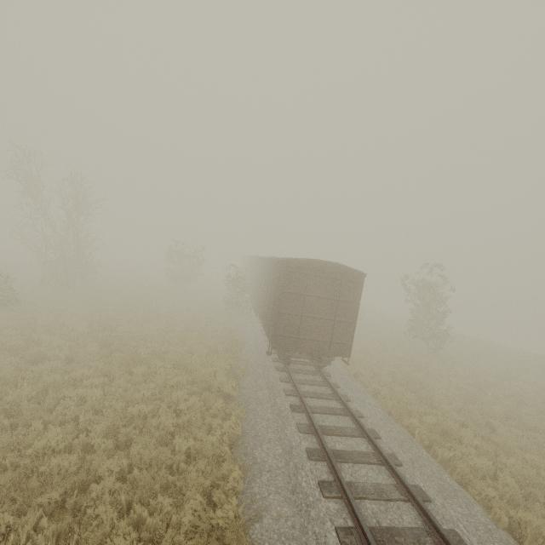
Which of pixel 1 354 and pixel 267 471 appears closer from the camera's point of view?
pixel 267 471

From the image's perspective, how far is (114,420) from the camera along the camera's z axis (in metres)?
7.20

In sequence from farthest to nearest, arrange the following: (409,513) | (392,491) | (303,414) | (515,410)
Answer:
(515,410) → (303,414) → (392,491) → (409,513)

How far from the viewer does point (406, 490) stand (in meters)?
6.09

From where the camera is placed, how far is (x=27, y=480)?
18.6 ft

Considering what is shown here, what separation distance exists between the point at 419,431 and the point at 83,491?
32.6 ft

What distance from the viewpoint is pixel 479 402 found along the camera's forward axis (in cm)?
1341

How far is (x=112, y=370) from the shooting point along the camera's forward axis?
1005 centimetres

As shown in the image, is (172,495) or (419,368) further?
(419,368)

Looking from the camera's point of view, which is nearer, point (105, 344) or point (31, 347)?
point (31, 347)

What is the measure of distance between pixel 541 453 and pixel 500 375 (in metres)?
11.8

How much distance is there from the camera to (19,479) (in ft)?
16.8

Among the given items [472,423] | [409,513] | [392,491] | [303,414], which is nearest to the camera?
[409,513]

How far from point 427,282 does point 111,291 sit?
2702cm

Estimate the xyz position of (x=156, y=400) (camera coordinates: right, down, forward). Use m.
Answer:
(-3.97, 4.38, 9.30)

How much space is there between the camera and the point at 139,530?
16.2 ft

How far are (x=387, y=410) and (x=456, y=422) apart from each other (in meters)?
3.23

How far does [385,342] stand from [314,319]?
12.5m

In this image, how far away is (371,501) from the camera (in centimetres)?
576

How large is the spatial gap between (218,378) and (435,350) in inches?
693

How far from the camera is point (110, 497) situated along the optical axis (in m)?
5.33

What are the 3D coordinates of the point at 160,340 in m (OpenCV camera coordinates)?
(-5.76, 3.48, 14.01)
